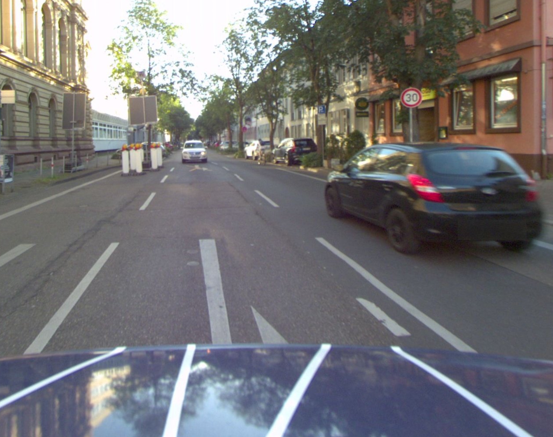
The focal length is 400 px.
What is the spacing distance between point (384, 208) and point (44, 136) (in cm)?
2178

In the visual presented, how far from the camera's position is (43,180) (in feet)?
49.2

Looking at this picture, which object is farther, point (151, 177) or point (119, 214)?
point (151, 177)

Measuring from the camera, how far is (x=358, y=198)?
22.3 ft

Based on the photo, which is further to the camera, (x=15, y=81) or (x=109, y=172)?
(x=109, y=172)

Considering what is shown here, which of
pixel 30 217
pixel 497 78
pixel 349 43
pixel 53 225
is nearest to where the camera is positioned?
pixel 53 225

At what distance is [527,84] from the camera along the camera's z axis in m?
13.7

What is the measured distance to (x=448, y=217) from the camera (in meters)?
4.77

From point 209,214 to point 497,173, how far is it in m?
5.27

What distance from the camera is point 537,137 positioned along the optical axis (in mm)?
13822

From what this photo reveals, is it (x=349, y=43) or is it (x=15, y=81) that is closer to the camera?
(x=349, y=43)

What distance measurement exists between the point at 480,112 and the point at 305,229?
1119 cm

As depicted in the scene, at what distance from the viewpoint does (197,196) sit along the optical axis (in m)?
11.6

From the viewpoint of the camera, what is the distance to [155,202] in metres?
10.7

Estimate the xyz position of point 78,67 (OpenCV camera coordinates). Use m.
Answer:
(-15.04, -11.27, 26.47)

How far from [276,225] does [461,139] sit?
1177 centimetres

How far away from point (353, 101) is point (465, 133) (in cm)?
1085

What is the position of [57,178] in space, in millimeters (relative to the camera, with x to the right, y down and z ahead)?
(-10013, -1691, 16460)

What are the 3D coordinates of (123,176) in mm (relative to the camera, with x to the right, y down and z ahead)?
(-7284, -1875, 17743)

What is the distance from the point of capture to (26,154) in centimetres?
1825

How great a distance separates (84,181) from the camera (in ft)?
55.7

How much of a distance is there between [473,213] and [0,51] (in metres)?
18.2

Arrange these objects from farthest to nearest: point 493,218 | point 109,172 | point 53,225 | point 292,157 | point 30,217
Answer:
point 292,157 > point 109,172 > point 30,217 > point 53,225 > point 493,218
